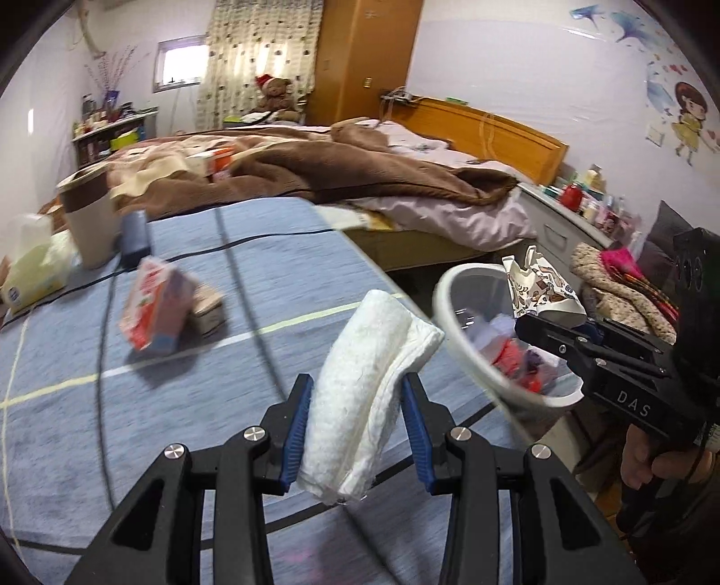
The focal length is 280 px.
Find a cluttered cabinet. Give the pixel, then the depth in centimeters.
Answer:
(581, 212), 68.5 centimeters

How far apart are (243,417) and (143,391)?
9.0 centimetres

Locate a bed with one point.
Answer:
(360, 176)

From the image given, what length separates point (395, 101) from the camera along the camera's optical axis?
5.142ft

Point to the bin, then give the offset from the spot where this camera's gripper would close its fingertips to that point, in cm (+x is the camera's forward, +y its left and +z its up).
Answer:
[455, 342], offset (12.2, -9.5, 0.4)

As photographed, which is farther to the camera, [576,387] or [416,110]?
[416,110]

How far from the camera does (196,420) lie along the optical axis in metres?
0.16

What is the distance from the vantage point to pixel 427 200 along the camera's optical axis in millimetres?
723

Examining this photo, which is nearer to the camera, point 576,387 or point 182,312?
point 182,312

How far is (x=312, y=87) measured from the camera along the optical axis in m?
1.88

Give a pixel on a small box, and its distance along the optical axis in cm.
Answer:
(209, 308), 20.4 cm

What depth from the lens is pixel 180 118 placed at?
1622 millimetres

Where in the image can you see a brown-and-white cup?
(89, 216)

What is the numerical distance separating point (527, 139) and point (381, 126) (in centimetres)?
94.2

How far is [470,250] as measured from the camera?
0.89 m

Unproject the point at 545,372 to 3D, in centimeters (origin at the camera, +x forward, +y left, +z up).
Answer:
(29.5, -24.7, -8.1)

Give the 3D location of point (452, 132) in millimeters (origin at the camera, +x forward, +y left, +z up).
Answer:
(1331, -573, 1058)

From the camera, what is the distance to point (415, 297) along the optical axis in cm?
108.1

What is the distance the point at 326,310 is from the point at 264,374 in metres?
0.09

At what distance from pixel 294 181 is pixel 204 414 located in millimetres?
626

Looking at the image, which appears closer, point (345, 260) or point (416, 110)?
point (345, 260)

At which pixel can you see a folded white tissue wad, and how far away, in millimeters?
[365, 387], 102 millimeters

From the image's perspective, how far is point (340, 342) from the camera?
0.12 metres
